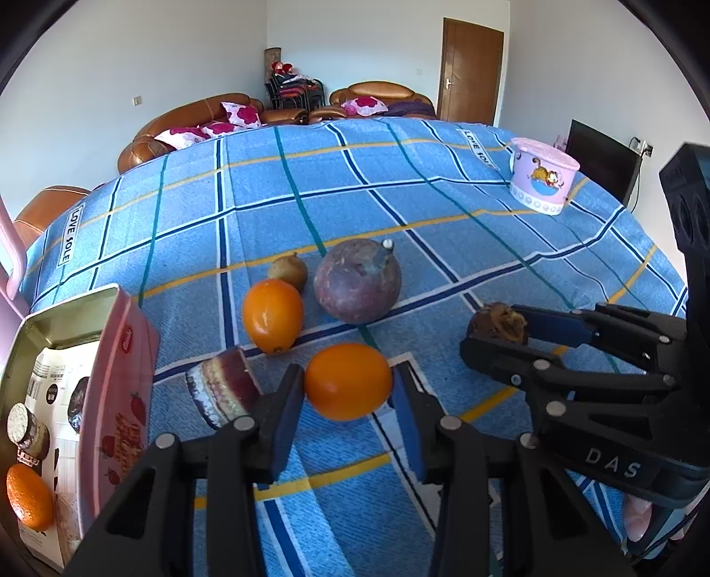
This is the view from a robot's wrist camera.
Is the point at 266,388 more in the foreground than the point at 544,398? No.
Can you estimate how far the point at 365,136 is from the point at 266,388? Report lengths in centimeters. Going straight from the point at 266,388 to the point at 365,136 covers 32.9 centimetres.
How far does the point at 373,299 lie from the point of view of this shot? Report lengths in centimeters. The z-distance from the camera to the point at 373,299 is 13.7 centimetres.
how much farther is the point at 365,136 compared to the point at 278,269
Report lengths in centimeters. Relative to the camera, the point at 365,136 is deeper than the point at 278,269 by 15.0 centimetres.
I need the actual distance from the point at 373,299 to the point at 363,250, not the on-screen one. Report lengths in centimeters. A straight line from the point at 373,299 to the point at 363,250 would be 2.6 centimetres long.
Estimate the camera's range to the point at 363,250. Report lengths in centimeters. The distance between the lens and the point at 363,250 is 13.6 centimetres.
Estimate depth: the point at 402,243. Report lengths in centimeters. In camera coordinates, the point at 402,243 has a depth of 21.3 centimetres.
